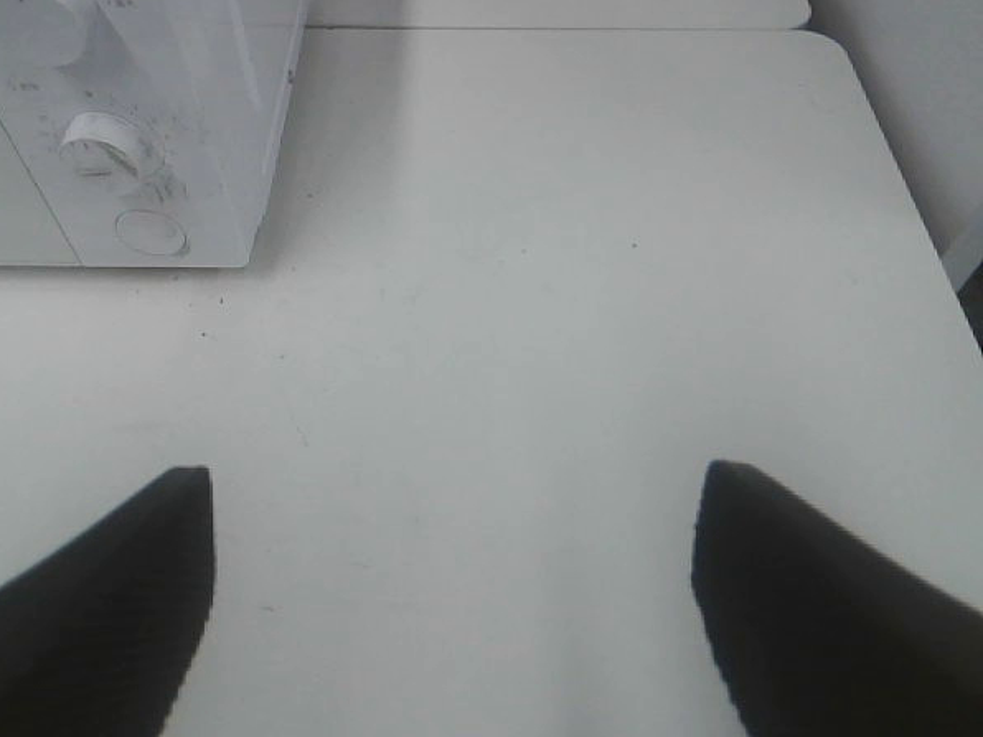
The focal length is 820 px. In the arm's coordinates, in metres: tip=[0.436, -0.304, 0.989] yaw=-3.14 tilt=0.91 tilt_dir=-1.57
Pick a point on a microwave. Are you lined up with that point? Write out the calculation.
Microwave: pixel (109, 81)
Going straight down, the gripper lands at: (436, 712)
Error right in the picture ≈ -0.143 m
Error up in the picture ≈ 0.235 m
Picture right, in the arm's axes = (cos(yaw), sin(yaw)) = (cos(-3.14), sin(-3.14)) = (-1.000, -0.002)
Picture up, in the arm's axes = (-sin(yaw), cos(yaw)) = (0.002, -1.000)
Move = error right · picture right + error up · picture up = -0.143 · (-1.000, -0.002) + 0.235 · (0.002, -1.000) = (0.143, -0.235) m
Goal = tip + move = (0.436, -0.304) + (0.143, -0.235) = (0.579, -0.539) m
Length of the move = √(0.143² + (-0.235)²) = 0.275 m
Lined up (within 0.02 m)? 0.275 ≥ 0.02, so no
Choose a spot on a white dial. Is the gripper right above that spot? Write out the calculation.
White dial: pixel (43, 12)
Going straight down, the gripper lands at: (436, 712)
Error right in the picture ≈ -0.150 m
Error up in the picture ≈ 0.223 m
Picture right, in the arm's axes = (cos(yaw), sin(yaw)) = (cos(-3.14), sin(-3.14)) = (-1.000, -0.002)
Picture up, in the arm's axes = (-sin(yaw), cos(yaw)) = (0.002, -1.000)
Move = error right · picture right + error up · picture up = -0.150 · (-1.000, -0.002) + 0.223 · (0.002, -1.000) = (0.150, -0.223) m
Goal = tip + move = (0.436, -0.304) + (0.150, -0.223) = (0.586, -0.527) m
Length of the move = √(0.150² + (-0.223)²) = 0.269 m
Lined up (within 0.02 m)? 0.269 ≥ 0.02, so no
